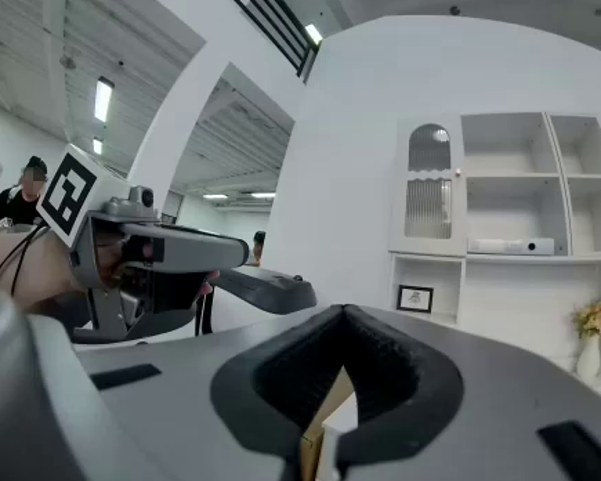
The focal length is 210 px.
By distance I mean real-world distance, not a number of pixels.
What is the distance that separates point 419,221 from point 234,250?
732mm

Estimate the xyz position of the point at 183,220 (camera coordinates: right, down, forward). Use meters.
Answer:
(-3.461, -0.486, 6.021)

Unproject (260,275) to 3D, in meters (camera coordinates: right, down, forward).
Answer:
(-0.171, 0.150, 0.919)

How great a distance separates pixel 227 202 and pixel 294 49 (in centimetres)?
474.2

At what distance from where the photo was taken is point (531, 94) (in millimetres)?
536

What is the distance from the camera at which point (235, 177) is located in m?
4.306

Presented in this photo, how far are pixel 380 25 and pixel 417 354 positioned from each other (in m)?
2.640

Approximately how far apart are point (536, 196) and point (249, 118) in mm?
2609

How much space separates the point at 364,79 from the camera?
1.308 meters

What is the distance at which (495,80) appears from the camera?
26.68 inches

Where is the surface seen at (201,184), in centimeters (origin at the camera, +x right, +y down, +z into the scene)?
(-260.0, -134.4, 521.8)

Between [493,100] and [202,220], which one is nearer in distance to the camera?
[493,100]

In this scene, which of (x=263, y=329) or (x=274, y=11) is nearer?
(x=263, y=329)

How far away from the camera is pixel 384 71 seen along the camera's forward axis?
3.918ft

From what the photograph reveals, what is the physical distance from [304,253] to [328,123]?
993 mm

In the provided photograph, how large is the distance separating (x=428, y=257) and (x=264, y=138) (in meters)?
2.498

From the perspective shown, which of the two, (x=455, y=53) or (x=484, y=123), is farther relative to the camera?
(x=455, y=53)

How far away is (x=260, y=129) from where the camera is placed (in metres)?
2.331

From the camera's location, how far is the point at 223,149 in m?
3.066

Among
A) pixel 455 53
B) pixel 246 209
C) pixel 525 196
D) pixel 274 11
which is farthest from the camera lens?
pixel 246 209

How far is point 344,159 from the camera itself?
4.166 ft

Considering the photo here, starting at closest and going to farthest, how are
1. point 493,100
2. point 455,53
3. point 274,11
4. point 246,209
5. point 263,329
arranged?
1. point 263,329
2. point 493,100
3. point 455,53
4. point 274,11
5. point 246,209

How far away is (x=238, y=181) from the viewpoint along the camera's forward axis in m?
4.342
